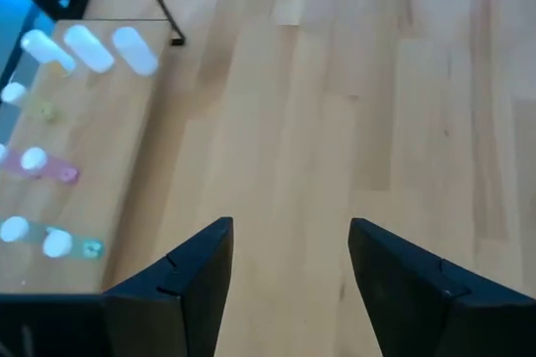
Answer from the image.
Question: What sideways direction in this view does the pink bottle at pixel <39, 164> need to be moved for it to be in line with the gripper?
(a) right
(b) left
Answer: (a) right

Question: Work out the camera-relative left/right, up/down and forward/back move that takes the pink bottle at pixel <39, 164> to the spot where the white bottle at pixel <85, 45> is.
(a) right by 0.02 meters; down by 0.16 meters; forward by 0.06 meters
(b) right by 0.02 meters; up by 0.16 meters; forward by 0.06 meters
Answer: (b) right by 0.02 meters; up by 0.16 meters; forward by 0.06 meters

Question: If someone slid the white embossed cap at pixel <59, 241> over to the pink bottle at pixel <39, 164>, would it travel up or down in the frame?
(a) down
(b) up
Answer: (b) up

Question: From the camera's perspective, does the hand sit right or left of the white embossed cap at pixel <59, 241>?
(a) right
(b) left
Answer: (a) right

